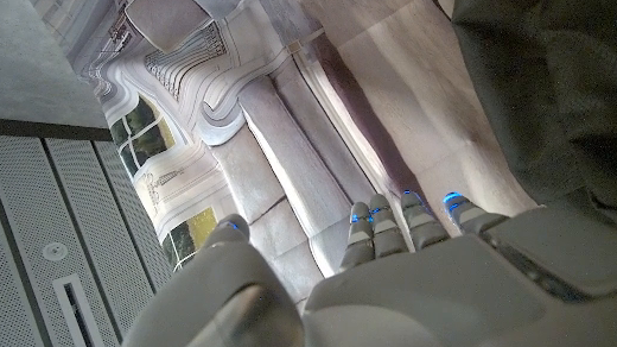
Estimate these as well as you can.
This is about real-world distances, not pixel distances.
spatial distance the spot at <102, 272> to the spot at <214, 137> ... 1.018 meters
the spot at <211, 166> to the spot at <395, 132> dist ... 0.457 meters
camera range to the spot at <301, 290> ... 0.537 meters
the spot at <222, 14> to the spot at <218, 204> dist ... 0.387 meters
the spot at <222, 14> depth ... 0.596 meters
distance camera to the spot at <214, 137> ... 0.609 meters
